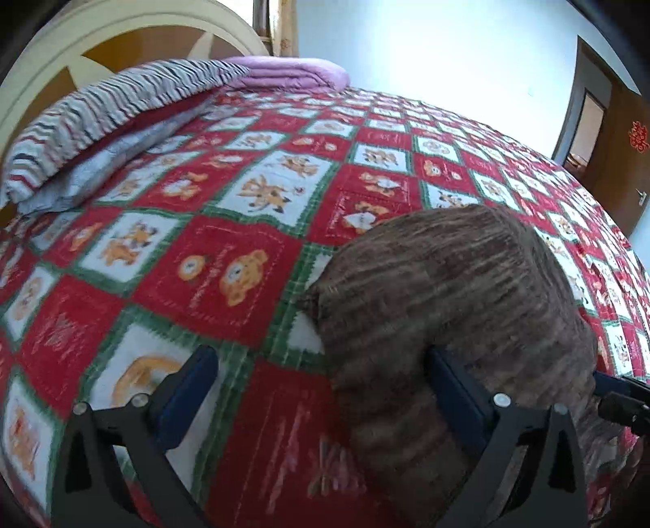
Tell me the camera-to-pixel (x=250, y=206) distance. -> 20.0 centimeters.
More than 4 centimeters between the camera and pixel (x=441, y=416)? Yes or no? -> Yes.
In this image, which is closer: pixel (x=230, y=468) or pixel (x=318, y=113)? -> Pixel (x=230, y=468).
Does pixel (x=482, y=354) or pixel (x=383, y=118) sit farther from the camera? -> Pixel (x=383, y=118).
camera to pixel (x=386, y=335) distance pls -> 9.4 centimeters.
